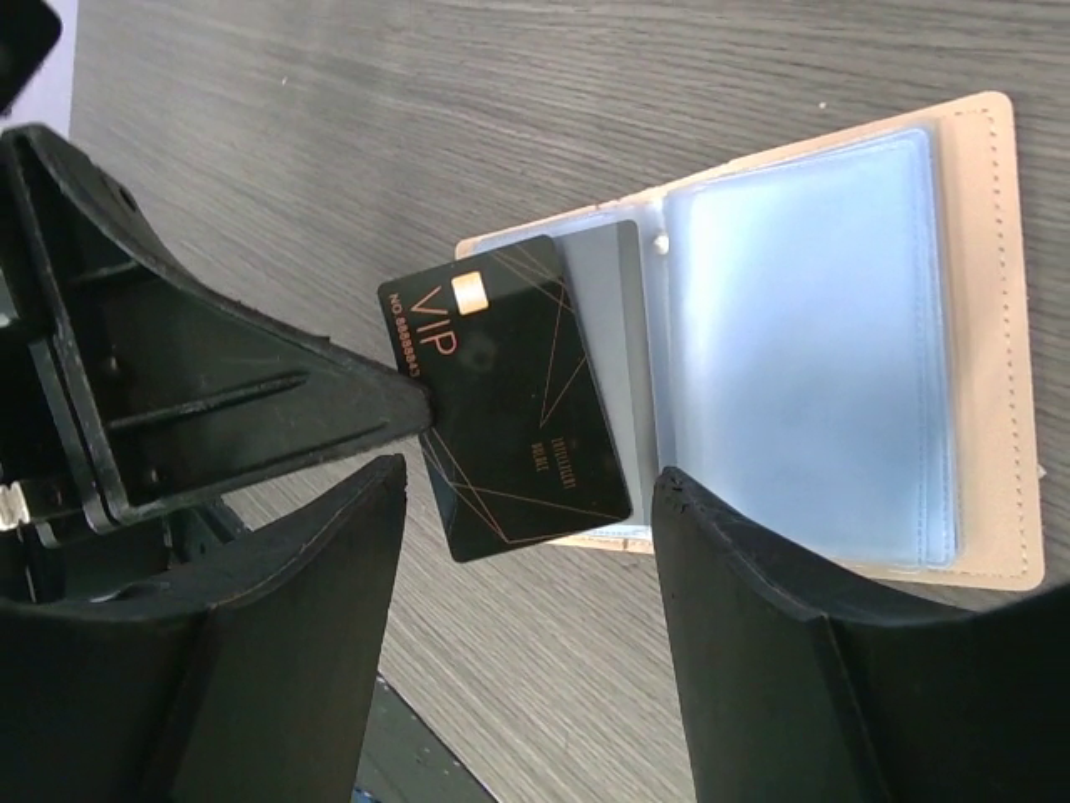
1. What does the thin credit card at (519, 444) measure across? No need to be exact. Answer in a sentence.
Measured across, the thin credit card at (519, 444) comes to 46 mm.
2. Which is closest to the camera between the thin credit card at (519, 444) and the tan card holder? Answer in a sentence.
Of the thin credit card at (519, 444) and the tan card holder, the camera is closer to the tan card holder.
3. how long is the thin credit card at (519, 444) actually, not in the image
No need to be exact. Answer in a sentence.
Taking its longest dimension, the thin credit card at (519, 444) measures about 83 mm.
